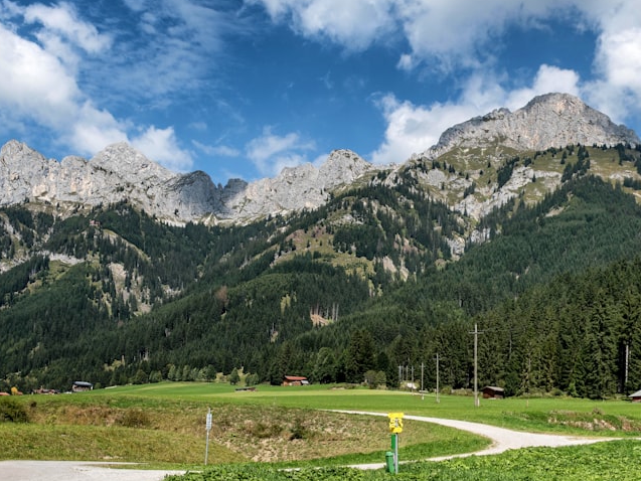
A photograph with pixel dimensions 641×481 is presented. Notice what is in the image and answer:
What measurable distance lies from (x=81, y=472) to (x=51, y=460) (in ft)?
33.9

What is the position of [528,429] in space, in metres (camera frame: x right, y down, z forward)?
(18.50, 16.87, 57.62)

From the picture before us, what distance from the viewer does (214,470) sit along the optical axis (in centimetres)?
2865

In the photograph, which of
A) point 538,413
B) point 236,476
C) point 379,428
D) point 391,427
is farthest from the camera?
point 538,413

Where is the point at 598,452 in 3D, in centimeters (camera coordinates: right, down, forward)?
(1629, 1249, 3834)

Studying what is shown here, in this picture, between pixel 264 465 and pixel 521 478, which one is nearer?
pixel 521 478

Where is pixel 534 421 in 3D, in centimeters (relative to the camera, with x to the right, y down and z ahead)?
(2065, 1752, 6253)

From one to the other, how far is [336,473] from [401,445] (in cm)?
2108

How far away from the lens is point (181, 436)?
54559 mm

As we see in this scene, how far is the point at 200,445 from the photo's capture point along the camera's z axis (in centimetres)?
5231

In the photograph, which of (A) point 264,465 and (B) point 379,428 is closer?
(A) point 264,465

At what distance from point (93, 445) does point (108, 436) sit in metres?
3.60

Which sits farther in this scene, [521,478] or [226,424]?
[226,424]

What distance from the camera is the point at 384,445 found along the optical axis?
50.7 meters

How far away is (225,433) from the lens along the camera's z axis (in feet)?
195

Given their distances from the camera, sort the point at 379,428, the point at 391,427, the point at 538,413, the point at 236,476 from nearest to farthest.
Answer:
the point at 236,476, the point at 391,427, the point at 379,428, the point at 538,413

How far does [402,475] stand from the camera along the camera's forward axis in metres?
28.5

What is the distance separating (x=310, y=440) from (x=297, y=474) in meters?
28.3

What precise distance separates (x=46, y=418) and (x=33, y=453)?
109ft

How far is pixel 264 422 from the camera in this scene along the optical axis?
6097 cm

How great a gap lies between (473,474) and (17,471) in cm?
2214

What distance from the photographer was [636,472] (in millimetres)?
31163

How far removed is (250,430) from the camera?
59.3 m
